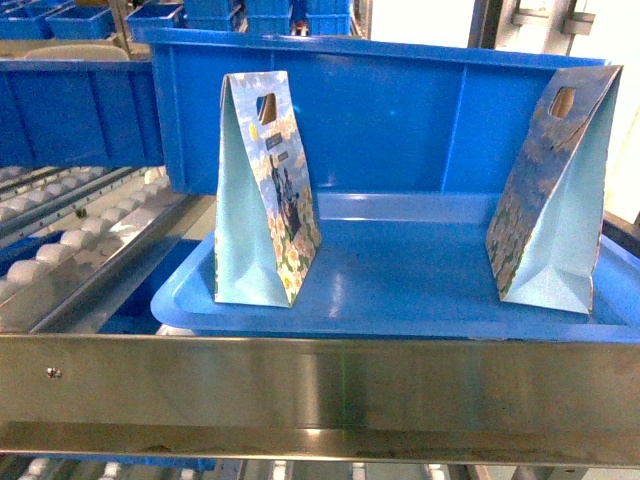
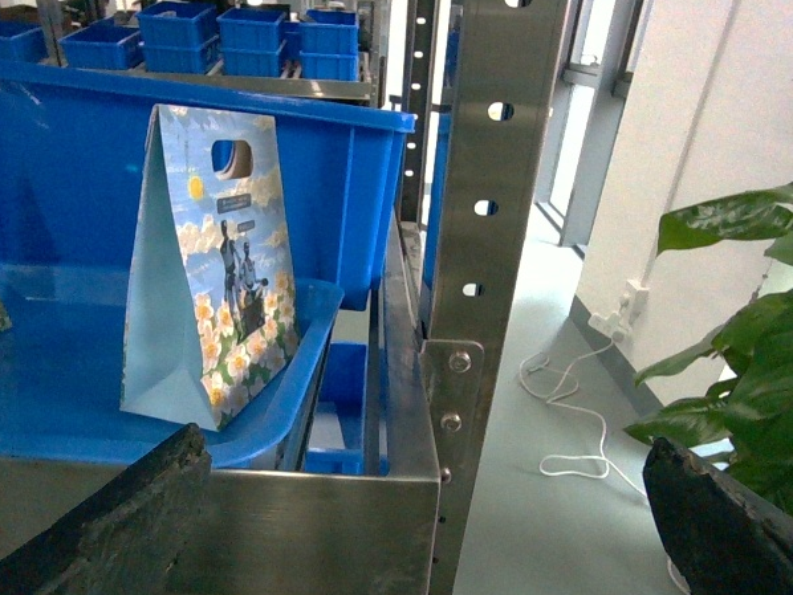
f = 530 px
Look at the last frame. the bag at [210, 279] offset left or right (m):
left: 0.098
